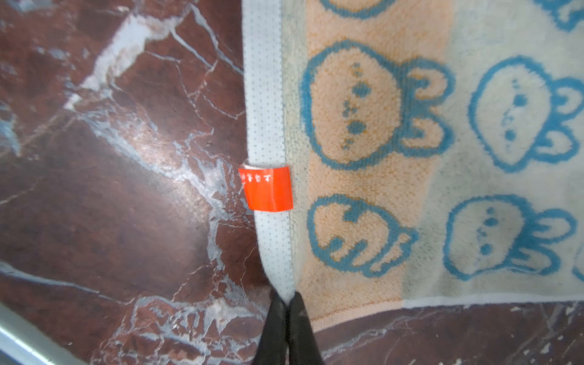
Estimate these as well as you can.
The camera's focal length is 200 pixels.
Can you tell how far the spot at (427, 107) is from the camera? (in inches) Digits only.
3.6

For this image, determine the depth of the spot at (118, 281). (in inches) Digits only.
3.8

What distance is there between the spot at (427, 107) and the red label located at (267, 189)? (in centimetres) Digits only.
7.9

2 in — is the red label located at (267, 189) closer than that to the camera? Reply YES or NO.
NO.

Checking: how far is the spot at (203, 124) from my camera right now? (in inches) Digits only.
3.5

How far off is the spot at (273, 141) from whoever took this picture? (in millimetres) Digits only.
87

